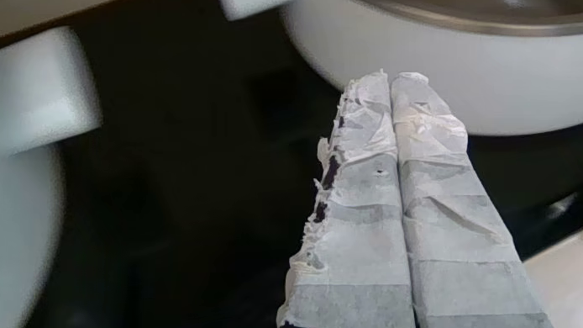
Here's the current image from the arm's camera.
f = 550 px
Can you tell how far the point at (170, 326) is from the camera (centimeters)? Estimated at 32.8 centimeters.
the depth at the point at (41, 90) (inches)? The depth is 12.5 inches.
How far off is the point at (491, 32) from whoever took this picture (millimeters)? Roughly 275 millimeters.
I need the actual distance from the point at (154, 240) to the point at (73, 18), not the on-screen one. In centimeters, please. They're about 23.9 centimeters apart.
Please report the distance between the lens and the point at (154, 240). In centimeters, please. 36.0 centimeters, roughly.
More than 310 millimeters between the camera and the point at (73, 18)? Yes.
